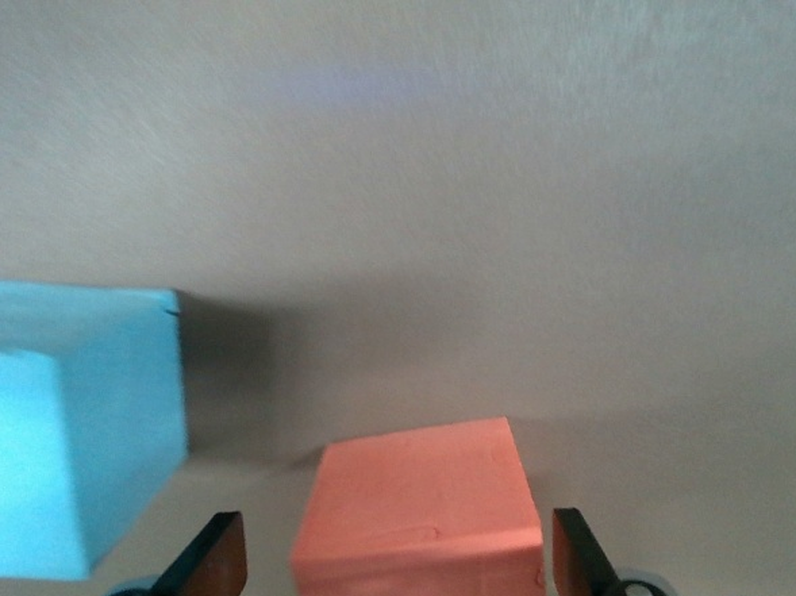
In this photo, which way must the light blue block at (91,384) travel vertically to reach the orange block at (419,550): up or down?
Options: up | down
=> down
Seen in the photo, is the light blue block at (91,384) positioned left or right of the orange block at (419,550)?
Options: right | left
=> left
